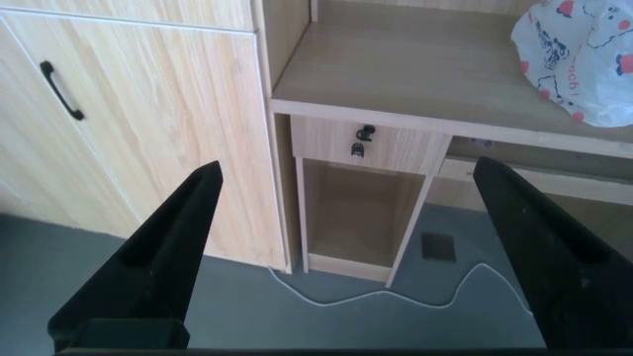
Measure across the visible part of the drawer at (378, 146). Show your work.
Real size ~ 28.3 cm
Endpoints: (291, 136), (444, 155)
Size in pixels = sqrt((444 - 291)**2 + (155 - 136)**2) = 154 px
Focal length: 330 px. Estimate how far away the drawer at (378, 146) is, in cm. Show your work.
Depth = focal length * real size / size in pixels = 330 * 28.3 / 154 = 60.6 cm
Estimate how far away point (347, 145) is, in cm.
61.3
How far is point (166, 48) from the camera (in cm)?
52.4
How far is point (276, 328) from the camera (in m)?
0.96
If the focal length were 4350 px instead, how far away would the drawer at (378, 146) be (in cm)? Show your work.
Depth = focal length * real size / size in pixels = 4350 * 28.3 / 154 = 799.4 cm
